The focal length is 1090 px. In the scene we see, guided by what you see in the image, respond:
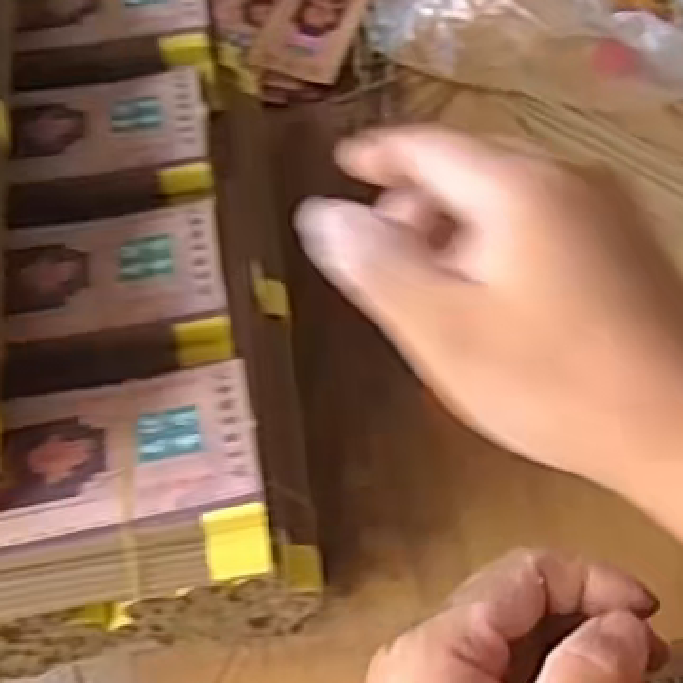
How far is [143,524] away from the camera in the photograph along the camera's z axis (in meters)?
0.381

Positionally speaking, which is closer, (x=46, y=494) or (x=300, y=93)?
(x=46, y=494)

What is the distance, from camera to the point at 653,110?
2.095ft

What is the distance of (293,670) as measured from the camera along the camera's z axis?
47.1cm

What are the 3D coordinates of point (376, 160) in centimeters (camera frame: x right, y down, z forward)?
(1.2, -6.1, 36.5)

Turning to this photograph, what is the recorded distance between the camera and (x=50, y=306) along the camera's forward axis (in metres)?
0.429

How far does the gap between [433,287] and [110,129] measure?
226mm

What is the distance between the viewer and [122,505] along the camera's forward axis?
0.379 m

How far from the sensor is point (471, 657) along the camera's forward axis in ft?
1.056

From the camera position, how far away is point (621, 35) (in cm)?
61.5

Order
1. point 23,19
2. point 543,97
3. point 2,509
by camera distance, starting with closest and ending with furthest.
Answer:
point 2,509
point 23,19
point 543,97

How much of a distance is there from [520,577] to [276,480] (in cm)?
15.3

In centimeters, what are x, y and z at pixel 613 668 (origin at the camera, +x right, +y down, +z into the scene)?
(7.8, 9.4, 31.3)

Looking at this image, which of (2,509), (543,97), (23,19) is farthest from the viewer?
(543,97)

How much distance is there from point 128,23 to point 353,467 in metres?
0.239

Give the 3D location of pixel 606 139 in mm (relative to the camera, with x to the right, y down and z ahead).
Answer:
(158, -121, 636)

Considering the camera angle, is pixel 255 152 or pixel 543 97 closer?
pixel 255 152

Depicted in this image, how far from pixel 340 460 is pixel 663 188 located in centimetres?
24.4

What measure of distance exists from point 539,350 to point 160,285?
189mm

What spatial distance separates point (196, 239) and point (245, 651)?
0.178 metres

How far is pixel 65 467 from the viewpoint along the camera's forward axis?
1.273 ft

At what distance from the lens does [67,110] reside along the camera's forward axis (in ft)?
1.622
